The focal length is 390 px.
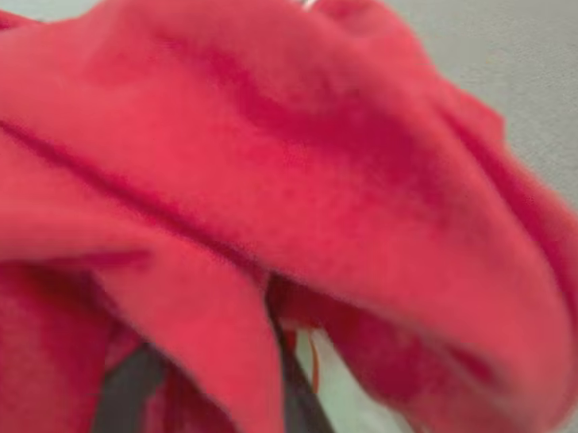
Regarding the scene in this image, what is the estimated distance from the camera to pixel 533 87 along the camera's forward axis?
31.6 cm

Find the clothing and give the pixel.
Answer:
(191,175)

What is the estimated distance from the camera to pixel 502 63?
0.331m

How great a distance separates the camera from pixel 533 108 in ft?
0.984

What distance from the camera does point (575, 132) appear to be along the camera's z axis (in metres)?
0.291
